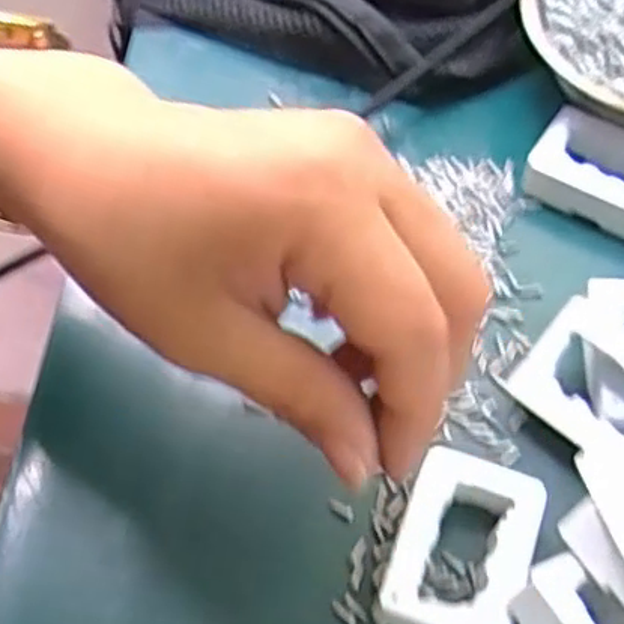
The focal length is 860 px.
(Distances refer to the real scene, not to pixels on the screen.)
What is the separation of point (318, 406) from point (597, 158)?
0.206 meters

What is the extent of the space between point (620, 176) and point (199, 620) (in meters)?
0.234

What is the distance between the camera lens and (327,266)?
184mm

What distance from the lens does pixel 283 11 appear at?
406 millimetres

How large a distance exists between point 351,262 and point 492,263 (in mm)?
164

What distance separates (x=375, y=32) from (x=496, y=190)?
0.293ft

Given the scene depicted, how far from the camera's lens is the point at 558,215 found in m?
0.355

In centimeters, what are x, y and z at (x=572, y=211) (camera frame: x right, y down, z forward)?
(10.5, -4.0, 35.2)

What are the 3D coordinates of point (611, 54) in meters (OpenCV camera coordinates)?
(0.122, -0.103, 0.362)

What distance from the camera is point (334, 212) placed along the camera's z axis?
7.18 inches

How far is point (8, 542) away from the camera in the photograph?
0.272 metres

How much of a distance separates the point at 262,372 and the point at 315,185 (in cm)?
4.7

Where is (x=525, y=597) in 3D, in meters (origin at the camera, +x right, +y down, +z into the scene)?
(0.059, 0.079, 0.231)

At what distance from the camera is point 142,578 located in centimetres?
26.6

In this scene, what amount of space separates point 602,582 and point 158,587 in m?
0.134

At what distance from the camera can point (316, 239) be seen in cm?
18.3

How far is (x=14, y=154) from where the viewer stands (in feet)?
0.715

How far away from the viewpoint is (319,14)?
0.394 metres
